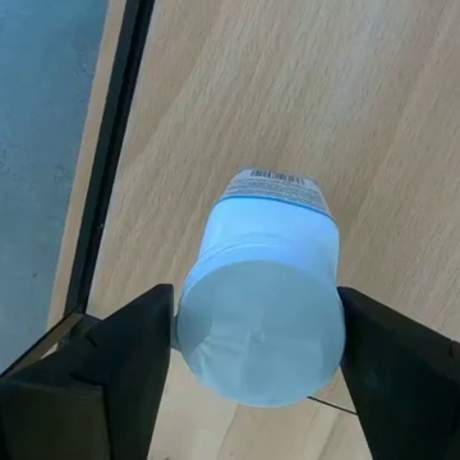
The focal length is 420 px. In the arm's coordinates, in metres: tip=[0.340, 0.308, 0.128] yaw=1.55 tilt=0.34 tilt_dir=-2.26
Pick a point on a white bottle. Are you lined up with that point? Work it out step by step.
White bottle: pixel (261, 323)
Going straight down, the gripper lands at: (256, 306)
Offset right in the picture: about 0.005 m
Offset up in the picture: about 0.004 m
Picture right, in the arm's axes = (cos(yaw), sin(yaw)) = (cos(1.55), sin(1.55)) = (0.021, 1.000)
Picture up, in the arm's axes = (-sin(yaw), cos(yaw)) = (-1.000, 0.021)
Move = offset right * picture right + offset up * picture up = 0.005 * (0.021, 1.000) + 0.004 * (-1.000, 0.021) = (-0.004, 0.005) m
Target = tip + move = (0.340, 0.308) + (-0.004, 0.005) = (0.336, 0.313) m
Length of the move = sqrt((-0.004)^2 + 0.005^2) = 0.006 m
Lined up (within 0.02 m)? 0.006 < 0.02, so yes
